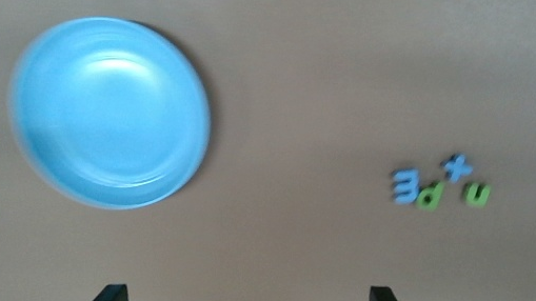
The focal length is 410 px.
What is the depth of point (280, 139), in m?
0.443
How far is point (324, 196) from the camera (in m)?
0.462
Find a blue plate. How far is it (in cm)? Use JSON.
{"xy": [110, 114], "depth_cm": 43.0}
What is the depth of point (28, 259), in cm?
49.4
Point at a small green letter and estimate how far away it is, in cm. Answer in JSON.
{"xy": [429, 198], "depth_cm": 46.1}
